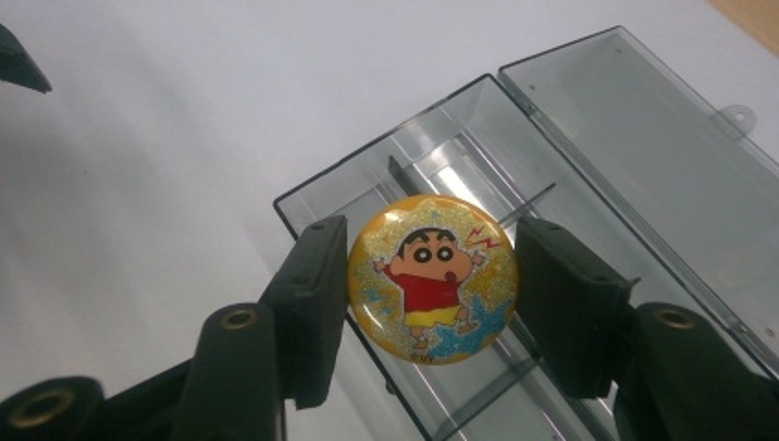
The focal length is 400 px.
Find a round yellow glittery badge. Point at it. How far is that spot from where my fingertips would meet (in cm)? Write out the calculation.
Where the fingertips would meet: at (420, 243), depth ≈ 11.2 cm
Round yellow glittery badge: at (434, 271), depth ≈ 8.4 cm
Forward = object depth - fingertip depth = 8.4 - 11.2 = -2.8 cm
Right of the fingertips ≈ 0.1 cm
Down from the fingertips ≈ 0.4 cm
Straight-line distance = √(forward² + right² + down²) = √((-2.8)² + 0.1² + 0.4²) = 2.8 cm
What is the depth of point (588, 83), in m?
0.25
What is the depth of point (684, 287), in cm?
16.5
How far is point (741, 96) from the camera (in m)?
0.25
